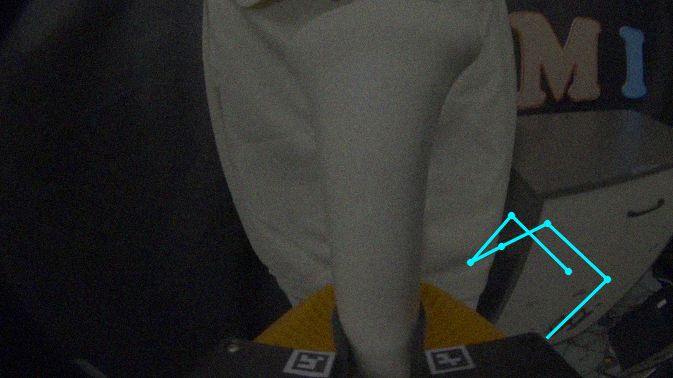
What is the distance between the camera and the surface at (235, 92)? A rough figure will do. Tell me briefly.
Approximately 31 cm.
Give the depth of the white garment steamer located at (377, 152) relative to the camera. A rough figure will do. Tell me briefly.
Close to 9 cm.
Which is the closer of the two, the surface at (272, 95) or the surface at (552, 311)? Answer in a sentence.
The surface at (272, 95) is nearer the lens.
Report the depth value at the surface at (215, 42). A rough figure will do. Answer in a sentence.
It's 29 cm away.
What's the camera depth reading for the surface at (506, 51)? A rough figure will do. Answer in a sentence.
It's roughly 24 cm from the lens.
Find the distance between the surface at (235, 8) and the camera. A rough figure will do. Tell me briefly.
26 cm.
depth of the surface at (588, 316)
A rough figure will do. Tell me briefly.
Close to 45 cm.
